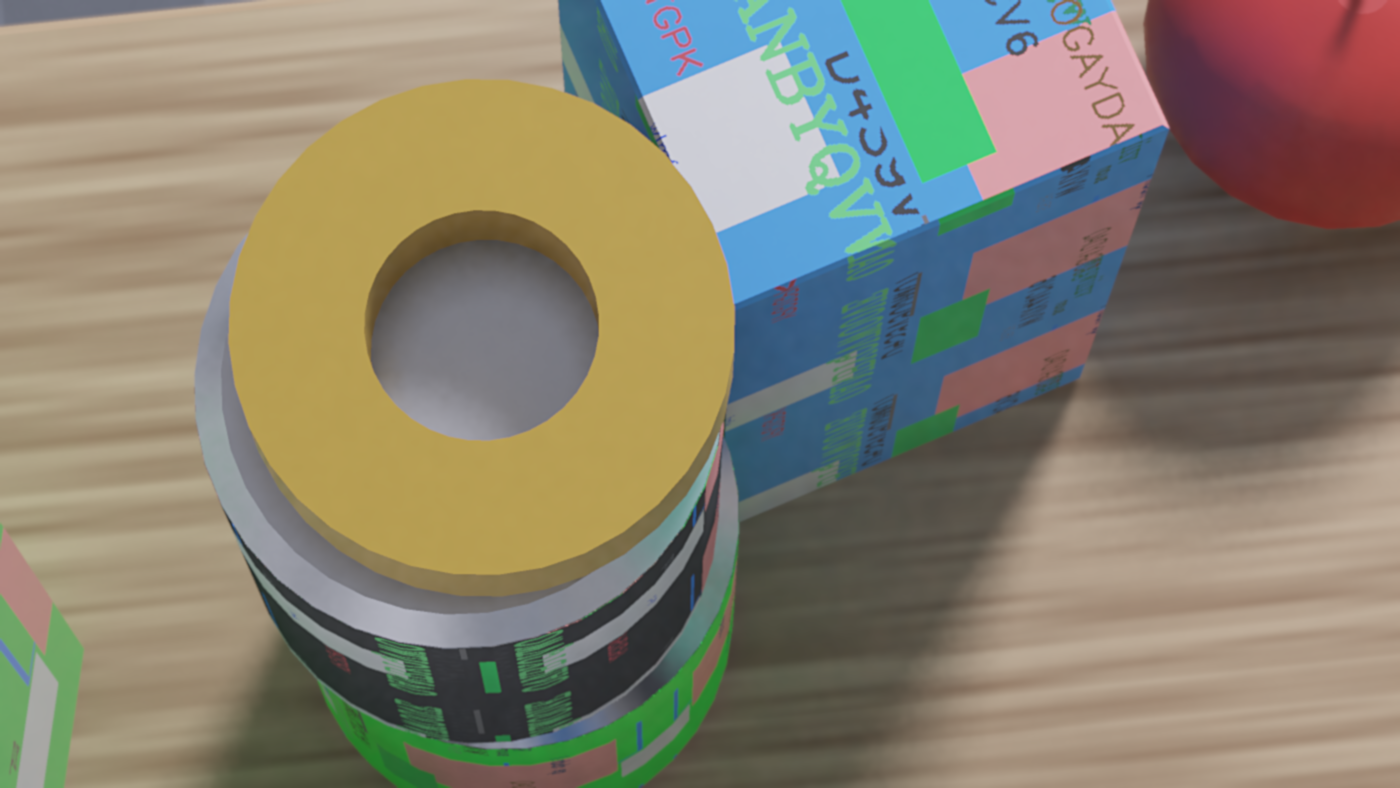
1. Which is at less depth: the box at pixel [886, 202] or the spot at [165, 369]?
box at pixel [886, 202]
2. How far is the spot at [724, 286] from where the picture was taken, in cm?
80.6
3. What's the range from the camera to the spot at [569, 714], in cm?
90.8
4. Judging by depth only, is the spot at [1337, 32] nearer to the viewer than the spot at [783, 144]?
No
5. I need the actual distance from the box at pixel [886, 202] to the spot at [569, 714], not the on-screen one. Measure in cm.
10.3
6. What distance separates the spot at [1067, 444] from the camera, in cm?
104.6
